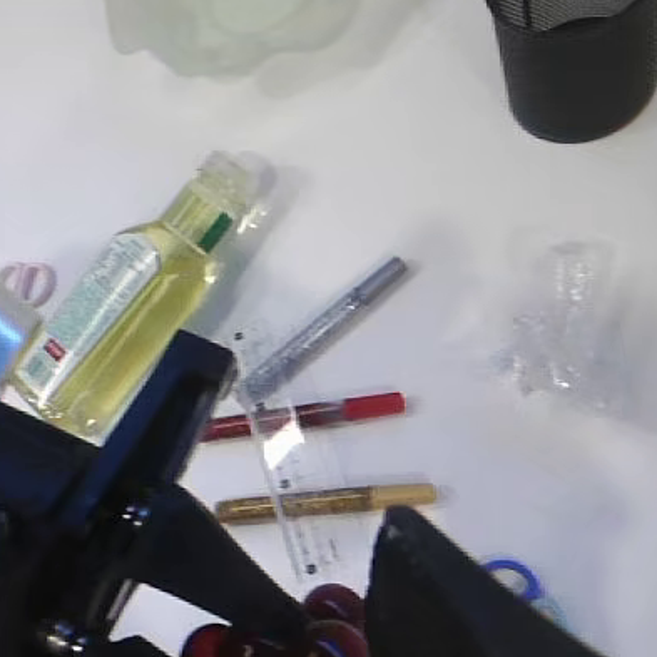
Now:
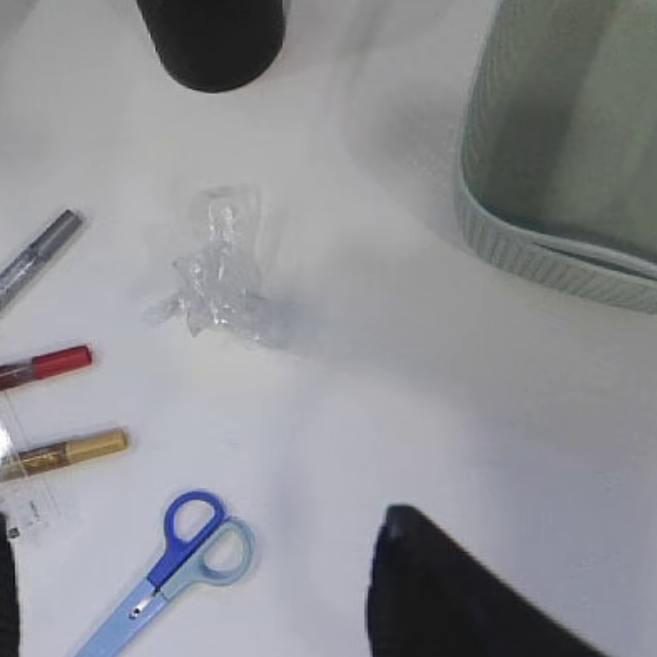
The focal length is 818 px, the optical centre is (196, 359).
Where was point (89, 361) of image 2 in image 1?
[401, 409]
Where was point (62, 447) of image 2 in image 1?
[367, 491]
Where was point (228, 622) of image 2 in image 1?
out of view
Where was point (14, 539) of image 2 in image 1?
[310, 576]
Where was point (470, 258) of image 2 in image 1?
out of view
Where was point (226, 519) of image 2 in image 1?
[539, 594]
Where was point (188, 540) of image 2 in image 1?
hidden
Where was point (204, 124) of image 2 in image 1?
[554, 176]
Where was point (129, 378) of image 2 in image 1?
[445, 432]
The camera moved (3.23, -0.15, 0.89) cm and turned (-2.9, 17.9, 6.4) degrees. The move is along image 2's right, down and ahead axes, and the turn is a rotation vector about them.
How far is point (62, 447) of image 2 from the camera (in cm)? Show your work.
Match in image 1: (367, 491)
Lens distortion: small
Without the rotation = (367, 491) rotated by (2.9, -17.9, -6.4) degrees = (120, 441)
Parallax in x = 120 - 62 = 58 px
Pixels from centre = 120 - 196 = -76 px
Depth = (focal length · move right - pixels from centre · move ahead) / parallax = (818 · 3.23 - (-76) · 0.89) / 58 = (2642.14 - (-67.64)) / 58 = 2709.78 / 58 = 46.7 cm
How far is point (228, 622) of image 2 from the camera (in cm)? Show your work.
Match in image 1: out of view, so can't triangulate
Depth by eye ≈ 43.0 cm
